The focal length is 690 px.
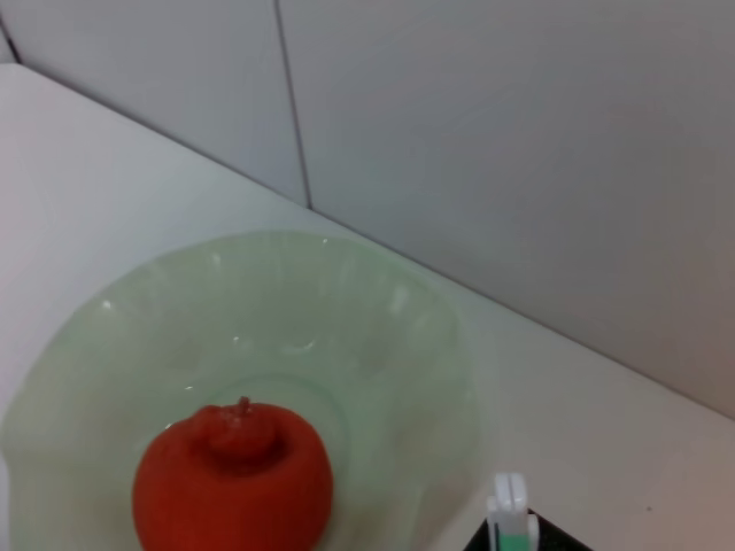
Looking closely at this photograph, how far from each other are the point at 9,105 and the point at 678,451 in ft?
1.947

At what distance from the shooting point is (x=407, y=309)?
0.395 metres

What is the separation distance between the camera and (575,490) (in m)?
0.338

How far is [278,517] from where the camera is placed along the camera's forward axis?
281 millimetres

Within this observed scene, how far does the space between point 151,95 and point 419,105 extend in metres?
0.278

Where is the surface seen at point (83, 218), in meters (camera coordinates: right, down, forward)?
(-0.210, -0.042, 0.503)

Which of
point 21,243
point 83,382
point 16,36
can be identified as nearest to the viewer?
point 83,382

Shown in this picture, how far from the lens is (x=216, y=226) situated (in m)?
0.488

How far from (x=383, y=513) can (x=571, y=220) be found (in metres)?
0.167

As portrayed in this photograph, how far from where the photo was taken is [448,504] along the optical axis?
335 mm

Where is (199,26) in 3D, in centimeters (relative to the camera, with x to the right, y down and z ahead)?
(-11.2, -15.9, 44.5)

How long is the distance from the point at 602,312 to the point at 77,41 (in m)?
0.464

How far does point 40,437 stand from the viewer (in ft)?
1.082

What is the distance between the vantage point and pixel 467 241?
0.399 meters

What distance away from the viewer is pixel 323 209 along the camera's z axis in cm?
48.0

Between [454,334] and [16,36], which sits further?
[16,36]

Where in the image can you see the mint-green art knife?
(511, 513)

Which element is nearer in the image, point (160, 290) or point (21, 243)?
point (160, 290)

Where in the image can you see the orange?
[233, 482]

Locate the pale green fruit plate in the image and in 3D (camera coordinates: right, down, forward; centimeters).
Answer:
(379,334), at (0.2, 3.2, 38.6)
